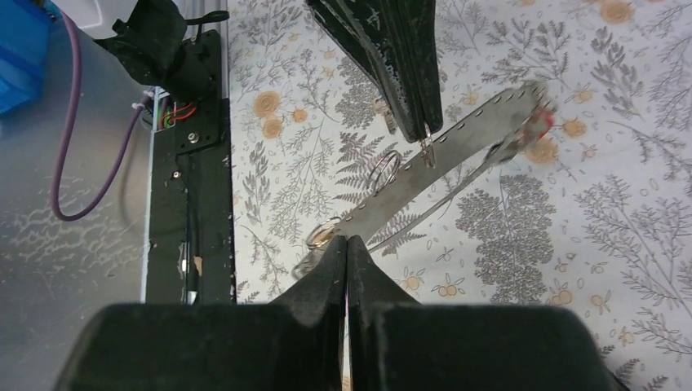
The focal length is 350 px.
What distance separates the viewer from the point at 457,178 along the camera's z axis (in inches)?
14.42

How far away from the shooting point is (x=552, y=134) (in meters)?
0.351

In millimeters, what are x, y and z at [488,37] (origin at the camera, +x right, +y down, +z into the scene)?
(161, -188, 405)

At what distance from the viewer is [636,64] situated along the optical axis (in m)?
0.348

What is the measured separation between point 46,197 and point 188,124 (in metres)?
0.269

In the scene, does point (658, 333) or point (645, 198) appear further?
point (645, 198)

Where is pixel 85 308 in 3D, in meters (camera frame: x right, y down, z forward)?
(-0.341, 0.141, 0.450)

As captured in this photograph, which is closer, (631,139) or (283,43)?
(631,139)

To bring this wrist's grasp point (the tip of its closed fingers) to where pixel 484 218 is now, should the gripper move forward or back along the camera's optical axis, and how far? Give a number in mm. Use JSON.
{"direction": "forward", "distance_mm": 197}

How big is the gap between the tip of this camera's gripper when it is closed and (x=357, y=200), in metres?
0.241

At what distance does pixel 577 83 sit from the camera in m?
0.360

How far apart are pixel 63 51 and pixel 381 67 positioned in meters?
0.779

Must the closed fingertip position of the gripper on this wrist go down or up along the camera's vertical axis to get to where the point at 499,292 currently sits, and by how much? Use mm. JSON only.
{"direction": "down", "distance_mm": 67}

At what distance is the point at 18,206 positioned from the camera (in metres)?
0.548

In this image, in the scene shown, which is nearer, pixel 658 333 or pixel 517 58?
pixel 658 333

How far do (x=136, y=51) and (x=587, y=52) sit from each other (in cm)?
48.3

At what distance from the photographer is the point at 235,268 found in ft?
1.340

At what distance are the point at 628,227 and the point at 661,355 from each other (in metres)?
0.104

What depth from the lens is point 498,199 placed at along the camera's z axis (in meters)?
0.348

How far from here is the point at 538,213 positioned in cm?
33.3

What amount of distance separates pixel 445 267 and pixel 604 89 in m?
0.241

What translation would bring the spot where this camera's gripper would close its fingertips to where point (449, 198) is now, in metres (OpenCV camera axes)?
(0.103, -0.019, 0.212)

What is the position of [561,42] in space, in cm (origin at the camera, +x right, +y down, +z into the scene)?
(23.0, -17.0, 37.8)

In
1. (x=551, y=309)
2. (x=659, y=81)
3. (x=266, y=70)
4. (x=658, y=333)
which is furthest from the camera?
(x=266, y=70)

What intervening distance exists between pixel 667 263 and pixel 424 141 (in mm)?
285

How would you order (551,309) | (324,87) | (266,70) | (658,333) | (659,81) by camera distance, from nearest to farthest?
(551,309), (658,333), (659,81), (324,87), (266,70)

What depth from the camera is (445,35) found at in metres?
0.422
